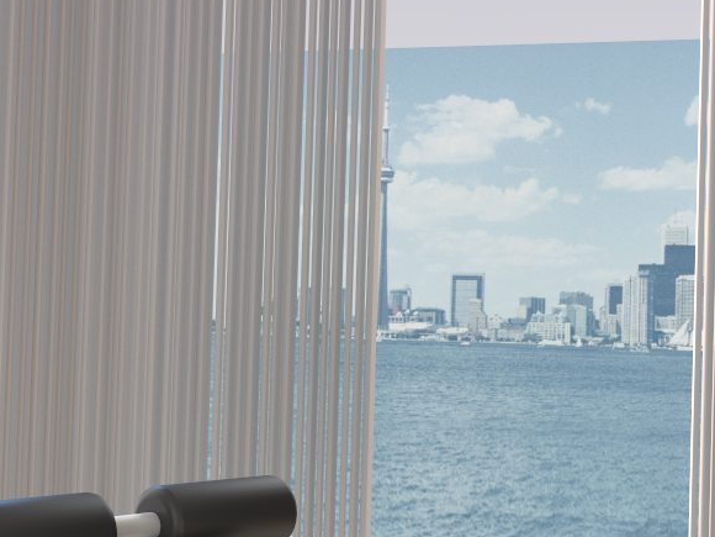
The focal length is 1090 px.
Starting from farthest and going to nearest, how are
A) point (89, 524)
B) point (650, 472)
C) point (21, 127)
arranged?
point (650, 472) > point (21, 127) > point (89, 524)

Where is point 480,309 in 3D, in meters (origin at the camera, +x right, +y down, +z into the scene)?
(3.58, 1.19, 31.87)

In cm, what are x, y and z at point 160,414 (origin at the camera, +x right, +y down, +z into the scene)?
(-47, 35, 258)

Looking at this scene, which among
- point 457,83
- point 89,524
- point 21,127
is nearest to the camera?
point 89,524

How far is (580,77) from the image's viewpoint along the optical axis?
31.8 m

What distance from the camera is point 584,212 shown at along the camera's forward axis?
31.4m

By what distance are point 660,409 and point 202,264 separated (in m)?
29.6

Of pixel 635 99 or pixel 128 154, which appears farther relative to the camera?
pixel 635 99

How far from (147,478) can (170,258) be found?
0.51 m

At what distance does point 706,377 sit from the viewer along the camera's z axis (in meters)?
2.99

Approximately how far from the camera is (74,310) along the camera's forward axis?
249 cm

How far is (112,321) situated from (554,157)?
30.1 m

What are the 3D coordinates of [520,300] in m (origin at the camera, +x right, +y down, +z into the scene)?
(4.73, 0.93, 31.64)

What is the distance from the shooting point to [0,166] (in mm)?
2495

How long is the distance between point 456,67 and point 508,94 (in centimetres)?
175

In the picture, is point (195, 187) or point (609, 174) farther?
point (609, 174)

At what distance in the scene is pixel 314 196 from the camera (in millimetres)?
2680

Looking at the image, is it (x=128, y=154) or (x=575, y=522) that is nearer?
(x=128, y=154)

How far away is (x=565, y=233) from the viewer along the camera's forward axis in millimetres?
31518

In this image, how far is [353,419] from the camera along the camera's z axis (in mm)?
2675

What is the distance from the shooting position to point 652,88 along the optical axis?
31313 millimetres

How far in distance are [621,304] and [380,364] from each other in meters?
7.21

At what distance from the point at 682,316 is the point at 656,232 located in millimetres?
2471
